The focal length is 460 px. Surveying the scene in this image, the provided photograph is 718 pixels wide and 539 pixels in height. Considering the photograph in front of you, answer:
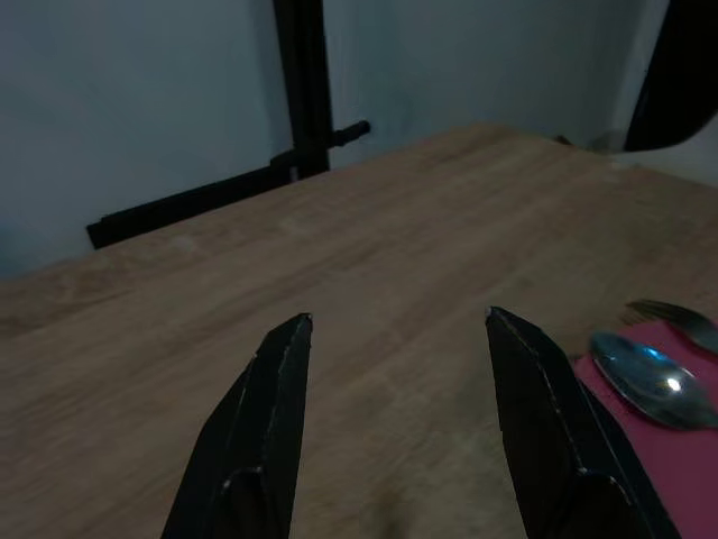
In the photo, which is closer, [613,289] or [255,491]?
[255,491]

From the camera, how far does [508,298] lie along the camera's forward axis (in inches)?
12.40

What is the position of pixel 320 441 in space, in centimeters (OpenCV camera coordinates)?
(-2.1, 8.5, 22.5)

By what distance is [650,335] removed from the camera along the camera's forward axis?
25.9 centimetres

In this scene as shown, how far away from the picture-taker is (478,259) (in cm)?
35.4

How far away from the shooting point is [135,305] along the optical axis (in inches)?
12.28

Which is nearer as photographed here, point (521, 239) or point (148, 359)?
point (148, 359)

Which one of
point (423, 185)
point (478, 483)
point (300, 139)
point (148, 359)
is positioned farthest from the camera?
point (300, 139)

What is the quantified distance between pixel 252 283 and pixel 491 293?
0.557ft

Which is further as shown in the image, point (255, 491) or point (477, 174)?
point (477, 174)

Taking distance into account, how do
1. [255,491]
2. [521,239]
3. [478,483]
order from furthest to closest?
[521,239] > [478,483] > [255,491]

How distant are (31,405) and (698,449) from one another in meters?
0.334

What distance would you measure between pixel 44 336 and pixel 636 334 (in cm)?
35.9

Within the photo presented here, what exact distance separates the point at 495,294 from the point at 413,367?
91 millimetres

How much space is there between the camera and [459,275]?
0.337m

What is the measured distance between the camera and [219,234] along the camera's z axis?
1.276 feet

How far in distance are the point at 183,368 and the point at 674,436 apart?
0.258 meters

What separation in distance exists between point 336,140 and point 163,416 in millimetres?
711

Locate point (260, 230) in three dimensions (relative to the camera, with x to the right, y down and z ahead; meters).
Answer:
(-0.088, -0.032, 0.392)

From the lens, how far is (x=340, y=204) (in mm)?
431

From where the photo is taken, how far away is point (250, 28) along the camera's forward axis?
864 mm

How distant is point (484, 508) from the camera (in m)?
0.197

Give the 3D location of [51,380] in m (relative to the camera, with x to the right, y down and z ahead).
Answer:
(-0.178, 0.064, 0.260)
